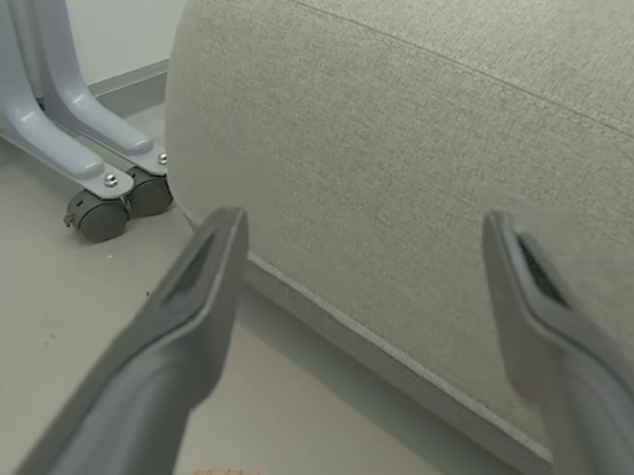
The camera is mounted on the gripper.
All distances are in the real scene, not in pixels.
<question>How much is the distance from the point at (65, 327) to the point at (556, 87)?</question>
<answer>19.3 inches.</answer>
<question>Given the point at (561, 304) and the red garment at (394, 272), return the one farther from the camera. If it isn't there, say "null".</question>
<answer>null</answer>
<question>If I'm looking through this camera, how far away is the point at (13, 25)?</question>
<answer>26.0 inches.</answer>
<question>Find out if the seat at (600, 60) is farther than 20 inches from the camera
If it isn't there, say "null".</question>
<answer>No.</answer>
